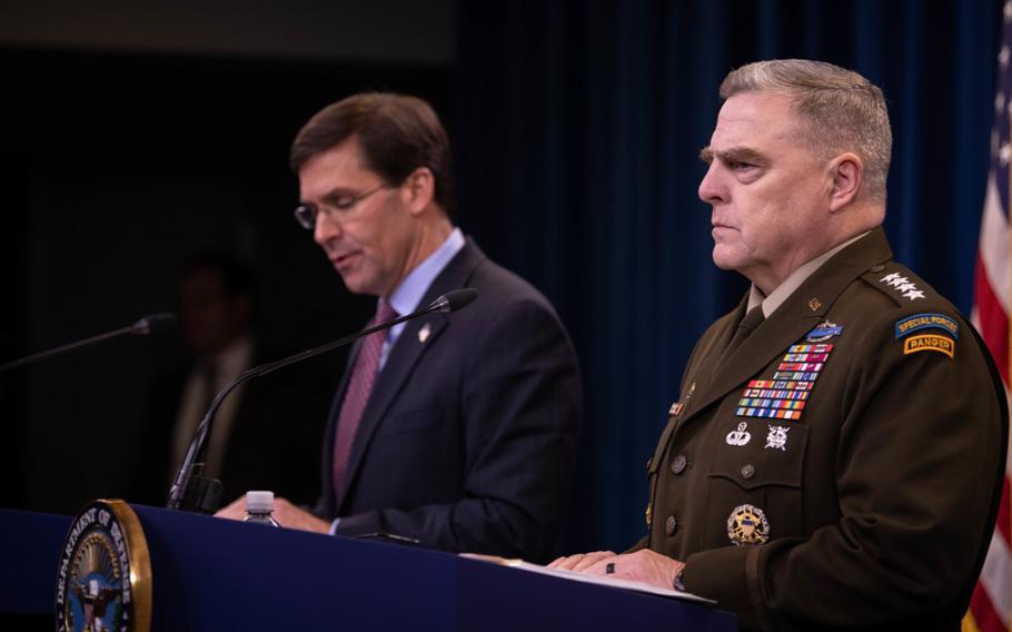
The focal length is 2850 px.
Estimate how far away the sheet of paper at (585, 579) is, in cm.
307.1
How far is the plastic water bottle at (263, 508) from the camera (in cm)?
396.7
